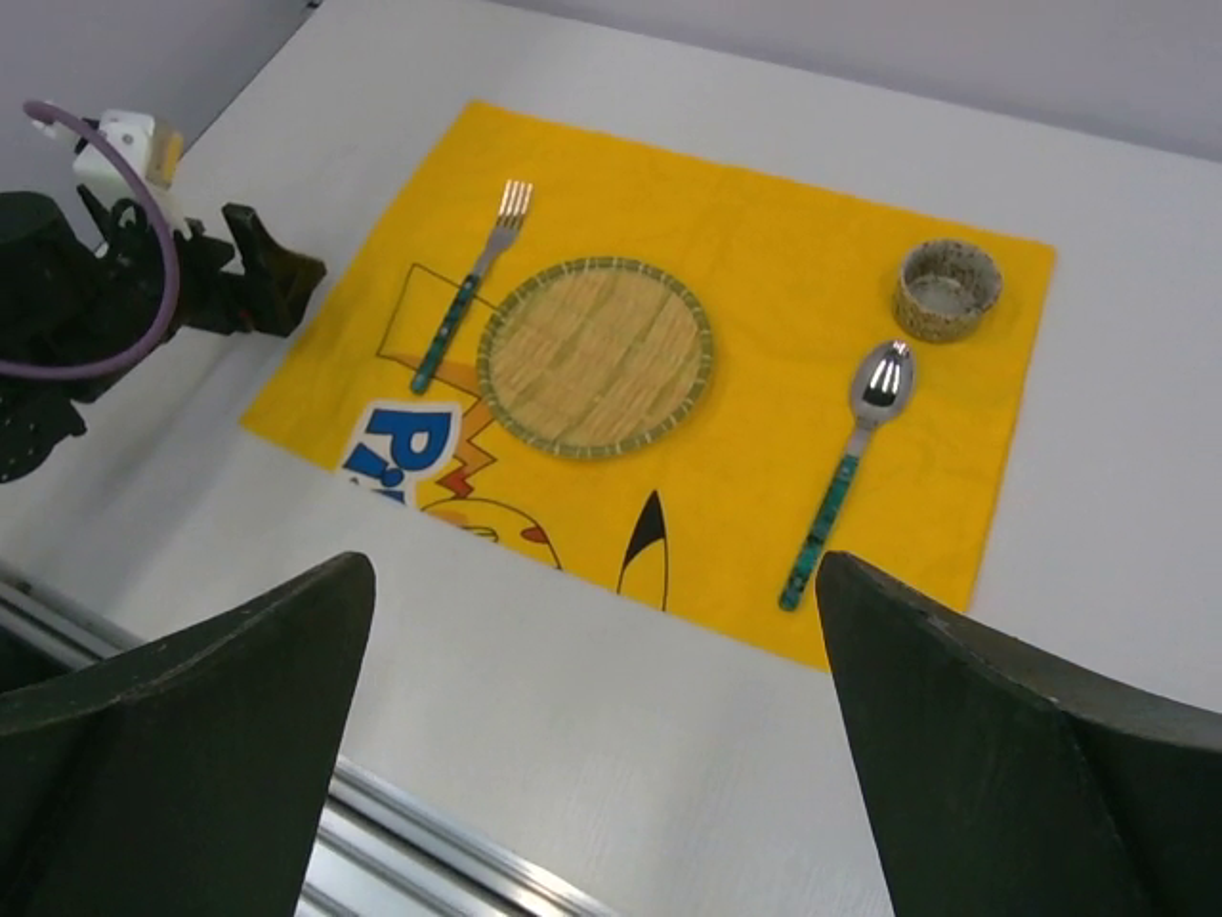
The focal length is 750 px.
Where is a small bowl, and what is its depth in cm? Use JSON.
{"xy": [948, 287], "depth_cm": 57.4}
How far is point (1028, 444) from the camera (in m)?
0.52
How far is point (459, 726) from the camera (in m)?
0.48
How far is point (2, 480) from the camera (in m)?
0.43
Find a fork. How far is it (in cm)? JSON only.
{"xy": [516, 199], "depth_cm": 66.7}
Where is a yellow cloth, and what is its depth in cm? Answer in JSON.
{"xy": [791, 262], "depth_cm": 60.6}
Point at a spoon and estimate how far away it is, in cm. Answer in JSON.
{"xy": [884, 377], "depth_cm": 52.7}
